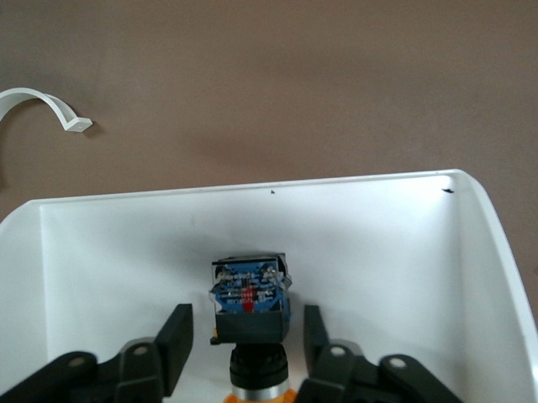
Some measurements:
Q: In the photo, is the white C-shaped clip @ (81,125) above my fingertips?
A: yes
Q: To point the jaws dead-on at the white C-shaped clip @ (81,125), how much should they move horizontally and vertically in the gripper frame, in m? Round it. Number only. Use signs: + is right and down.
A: (-0.24, -0.13)
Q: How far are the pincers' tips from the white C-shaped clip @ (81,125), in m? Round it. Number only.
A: 0.39
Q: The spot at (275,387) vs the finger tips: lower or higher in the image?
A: lower
